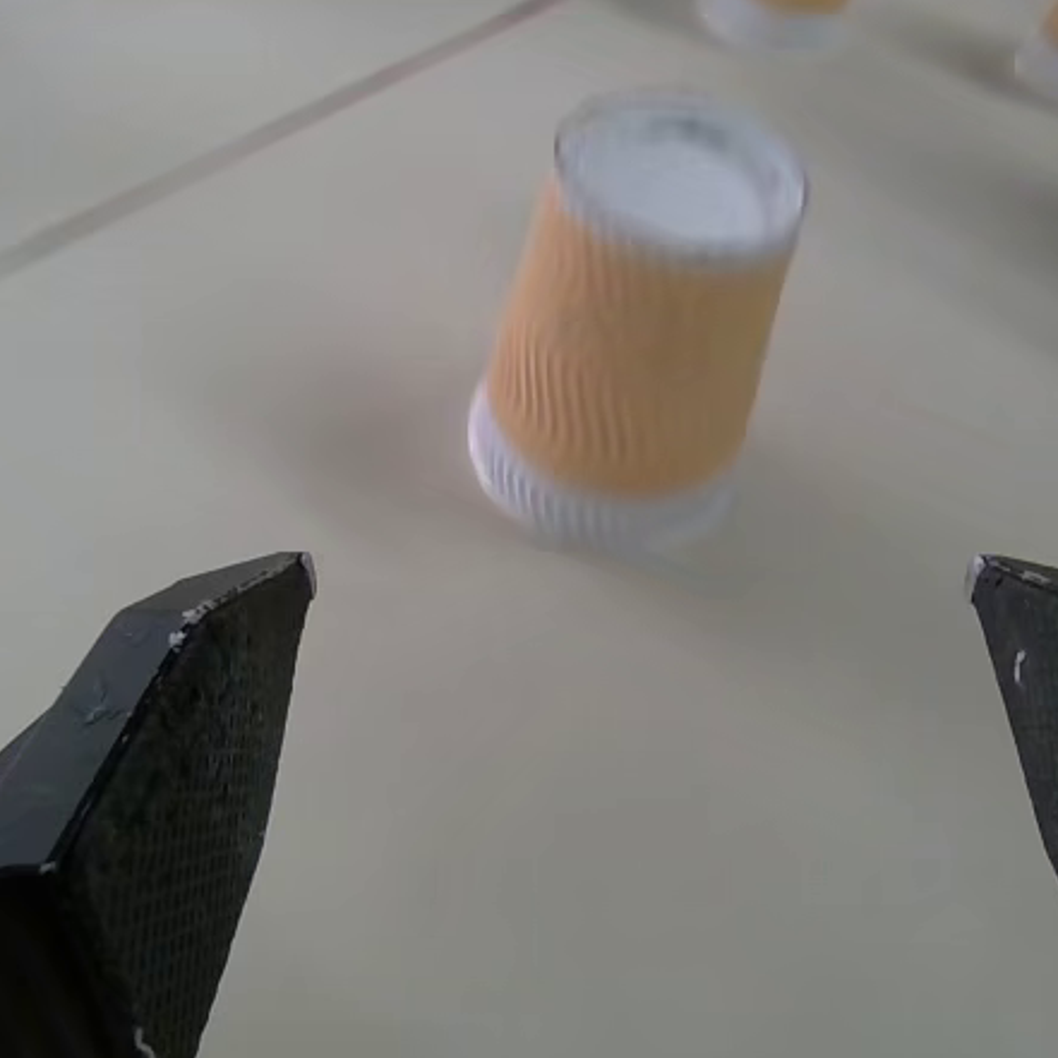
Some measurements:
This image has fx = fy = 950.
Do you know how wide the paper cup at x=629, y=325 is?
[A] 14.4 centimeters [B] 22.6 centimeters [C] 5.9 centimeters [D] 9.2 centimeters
[C]
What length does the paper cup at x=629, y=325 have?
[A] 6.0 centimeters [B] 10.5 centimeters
[B]
